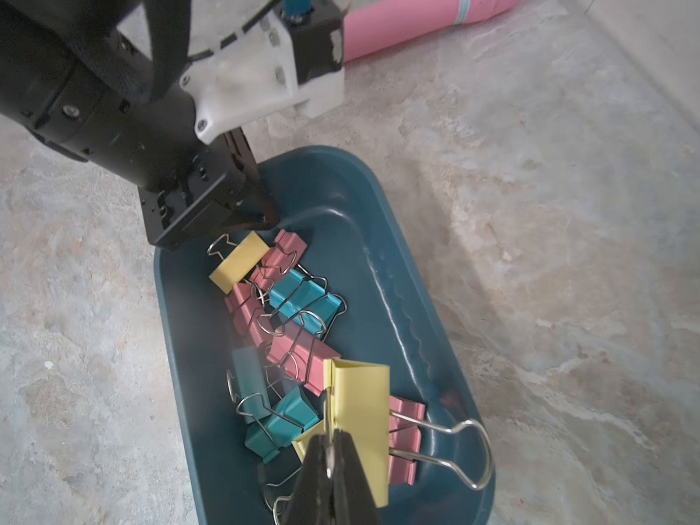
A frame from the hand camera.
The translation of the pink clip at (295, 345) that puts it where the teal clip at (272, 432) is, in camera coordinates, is 1.6 cm to the left, 5.8 cm down and 1.0 cm back.
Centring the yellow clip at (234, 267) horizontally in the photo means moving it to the right.
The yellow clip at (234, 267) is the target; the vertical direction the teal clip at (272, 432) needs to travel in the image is up.
